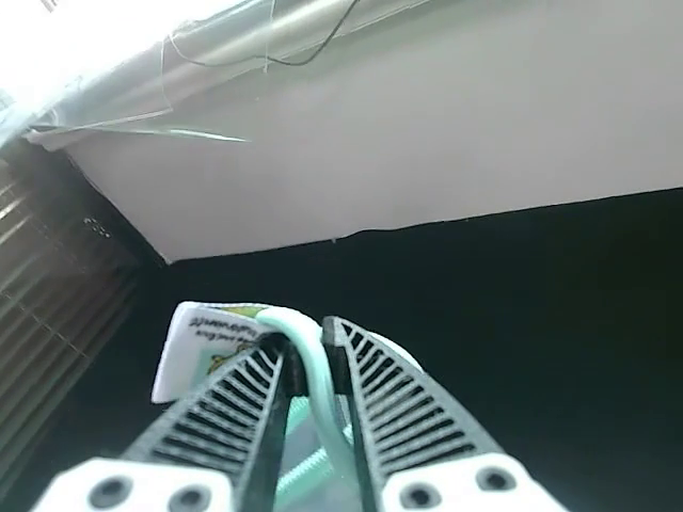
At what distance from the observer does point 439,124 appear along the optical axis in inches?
17.29

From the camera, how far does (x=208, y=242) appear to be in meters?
0.64

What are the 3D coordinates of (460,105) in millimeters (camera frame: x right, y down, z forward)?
(108, -125, 423)

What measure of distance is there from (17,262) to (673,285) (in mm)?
683

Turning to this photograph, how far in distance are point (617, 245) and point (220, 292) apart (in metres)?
0.46

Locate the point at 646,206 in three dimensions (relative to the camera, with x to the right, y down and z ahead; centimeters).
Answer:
(29.9, -4.1, 46.9)

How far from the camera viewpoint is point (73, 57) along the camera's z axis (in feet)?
1.60

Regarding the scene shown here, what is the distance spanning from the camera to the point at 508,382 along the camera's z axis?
413 mm

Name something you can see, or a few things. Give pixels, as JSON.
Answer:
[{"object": "white tag", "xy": [204, 341]}]

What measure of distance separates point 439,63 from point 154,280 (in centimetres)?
53.7

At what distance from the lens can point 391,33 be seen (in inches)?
15.19

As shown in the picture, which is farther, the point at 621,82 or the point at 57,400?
the point at 57,400

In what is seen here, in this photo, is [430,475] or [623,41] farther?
[623,41]

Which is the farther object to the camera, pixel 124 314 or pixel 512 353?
pixel 124 314

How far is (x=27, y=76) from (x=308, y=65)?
319 millimetres

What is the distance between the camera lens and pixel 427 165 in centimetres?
47.3

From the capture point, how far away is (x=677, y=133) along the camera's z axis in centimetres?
40.9

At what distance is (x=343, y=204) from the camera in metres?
0.53
